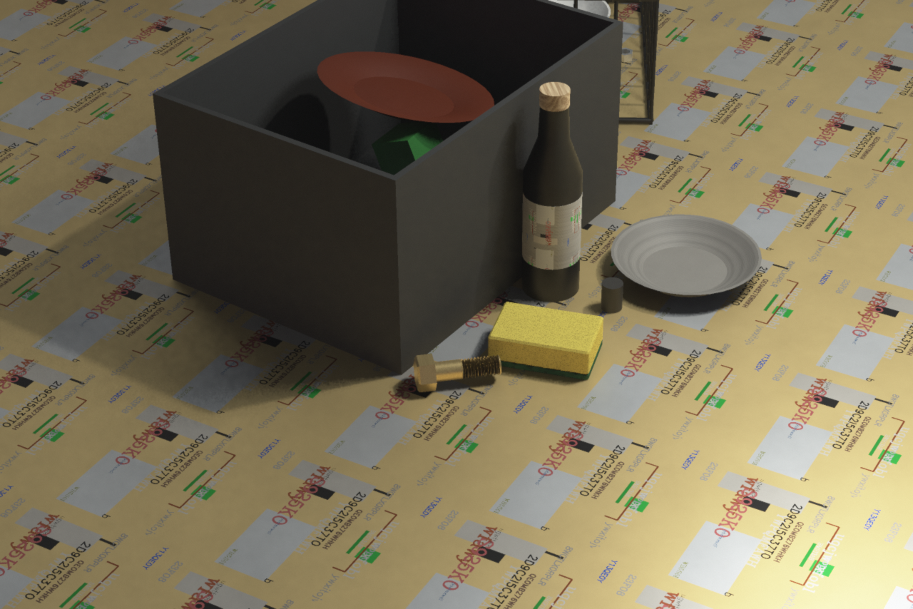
What's the camera's distance to the plate near (686,254)? Tell me briefly.

Depth: 206 centimeters.

Ignore everything else; how wide is the bottle? Tell me briefly.

Looks like 6 centimeters.

Estimate the camera's range to the cap. Tell me briefly.

About 196 centimeters from the camera.

